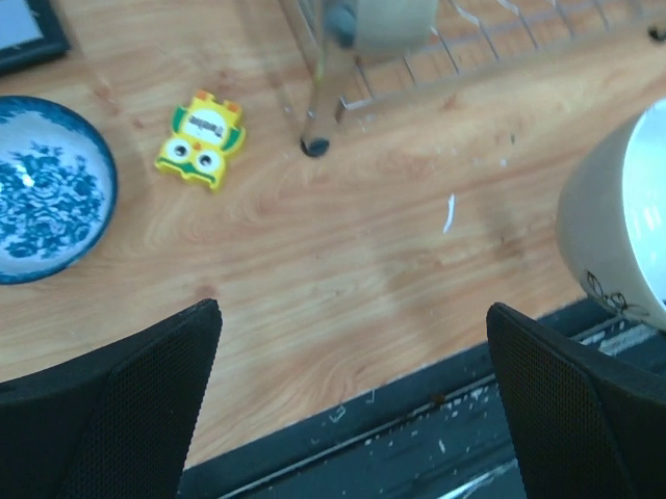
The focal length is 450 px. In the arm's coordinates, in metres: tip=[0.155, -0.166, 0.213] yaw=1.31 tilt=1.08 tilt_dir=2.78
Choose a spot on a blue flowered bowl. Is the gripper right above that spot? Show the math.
Blue flowered bowl: pixel (9, 166)
Where the gripper would land: (303, 327)
Gap right in the image ≈ -0.209 m
Gap up in the image ≈ 0.105 m
Image right, in the arm's axes = (cos(yaw), sin(yaw)) = (cos(1.31), sin(1.31)) = (0.258, 0.966)
Image up, in the arm's axes = (-sin(yaw), cos(yaw)) = (-0.966, 0.258)
Move = gap right × image right + gap up × image up = -0.209 × (0.258, 0.966) + 0.105 × (-0.966, 0.258) = (-0.155, -0.175) m
Goal = tip + move = (0.155, -0.166) + (-0.155, -0.175) = (0.000, -0.341) m
Distance to move = √((-0.155)² + (-0.175)²) = 0.234 m
Lined up (within 0.02 m)? 0.234 ≥ 0.02, so no
